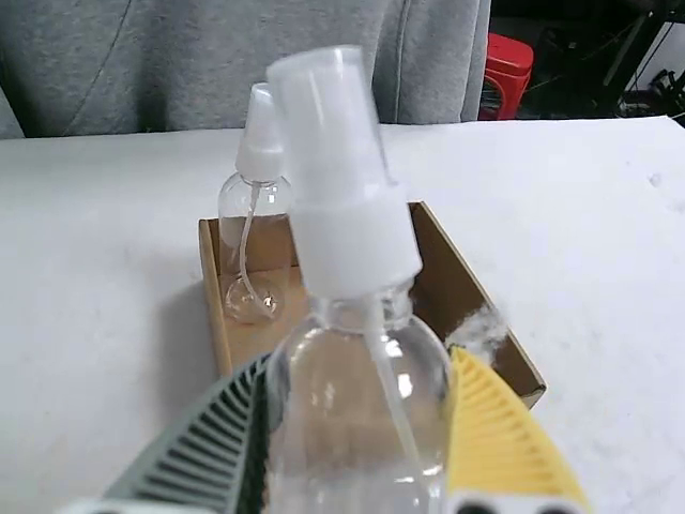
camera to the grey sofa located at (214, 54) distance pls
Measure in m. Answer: Roughly 0.391 meters.
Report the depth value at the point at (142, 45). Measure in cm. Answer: Roughly 37.6 centimeters.
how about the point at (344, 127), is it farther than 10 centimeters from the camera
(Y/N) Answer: N.
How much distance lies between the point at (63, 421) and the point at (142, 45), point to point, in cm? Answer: Roughly 28.1 centimeters.
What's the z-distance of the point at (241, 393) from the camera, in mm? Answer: Roughly 98 millimeters.
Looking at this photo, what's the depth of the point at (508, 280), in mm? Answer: Roughly 362 millimeters.
